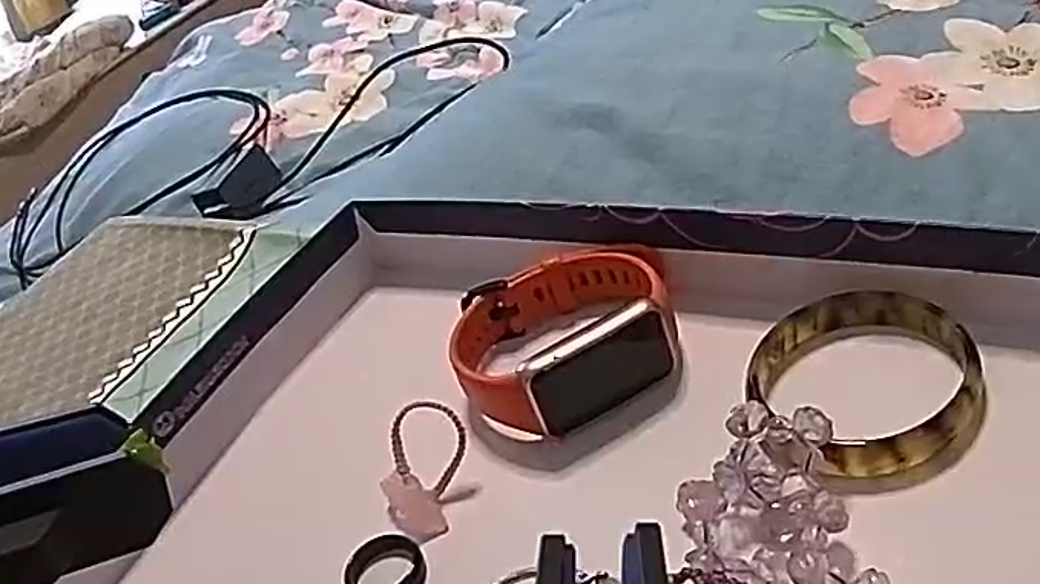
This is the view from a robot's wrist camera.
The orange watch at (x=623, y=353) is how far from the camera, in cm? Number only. 25.7
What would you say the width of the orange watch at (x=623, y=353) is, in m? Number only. 0.062
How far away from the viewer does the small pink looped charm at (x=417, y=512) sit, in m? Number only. 0.247
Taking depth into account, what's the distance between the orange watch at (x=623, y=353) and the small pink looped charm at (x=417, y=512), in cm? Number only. 7.0
